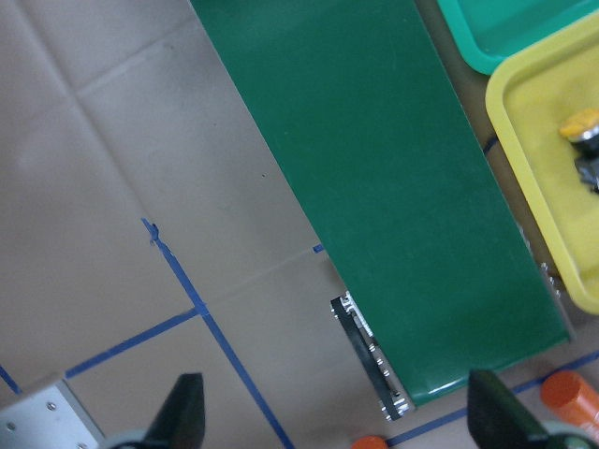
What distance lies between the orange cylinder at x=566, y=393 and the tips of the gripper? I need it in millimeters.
427
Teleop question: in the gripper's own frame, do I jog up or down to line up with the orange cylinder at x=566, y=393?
down
